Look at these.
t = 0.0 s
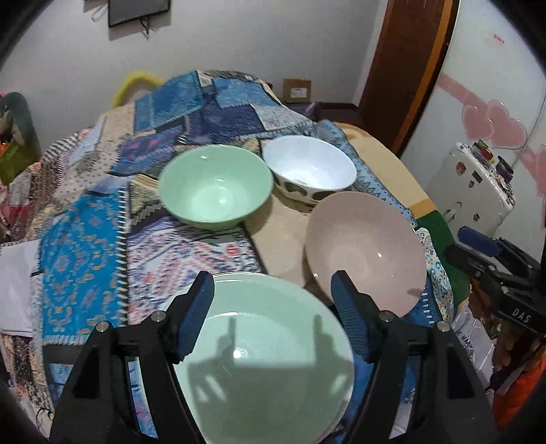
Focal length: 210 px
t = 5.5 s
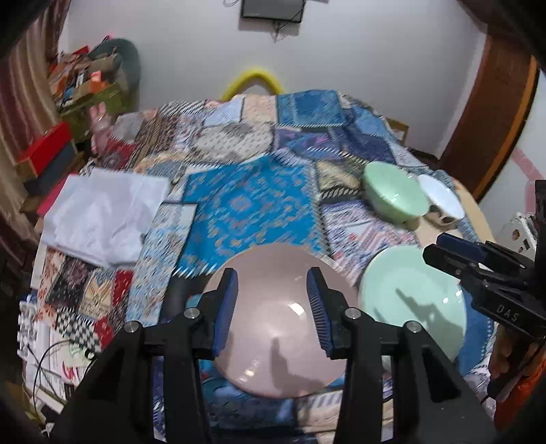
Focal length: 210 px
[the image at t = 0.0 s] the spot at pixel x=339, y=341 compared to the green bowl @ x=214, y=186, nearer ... The spot at pixel x=339, y=341
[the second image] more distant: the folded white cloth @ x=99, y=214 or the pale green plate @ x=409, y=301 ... The folded white cloth
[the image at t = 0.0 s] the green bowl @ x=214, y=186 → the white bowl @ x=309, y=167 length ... 163 millimetres
